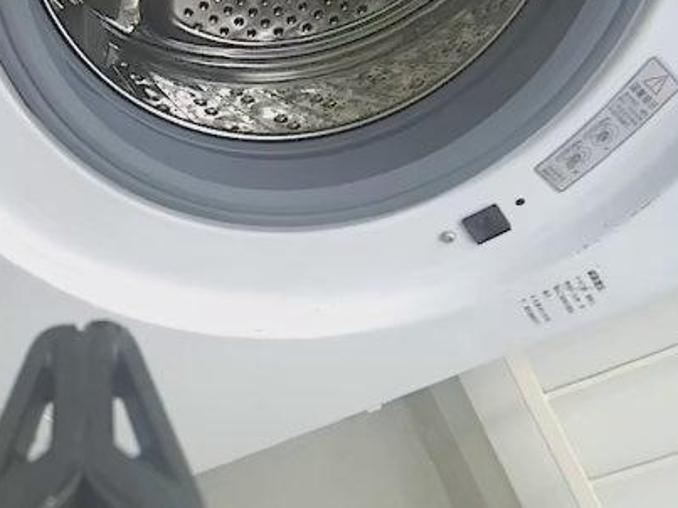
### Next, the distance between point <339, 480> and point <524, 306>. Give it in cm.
Looks like 89.3 centimetres.

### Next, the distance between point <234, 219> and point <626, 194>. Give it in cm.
Looks like 22.5 centimetres.

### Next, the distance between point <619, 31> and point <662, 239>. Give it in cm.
Looks like 13.2 centimetres.

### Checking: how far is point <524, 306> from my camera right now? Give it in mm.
That's 566 millimetres.

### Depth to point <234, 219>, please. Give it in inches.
Looks like 20.8 inches.

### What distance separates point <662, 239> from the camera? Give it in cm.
Approximately 53.9 centimetres.

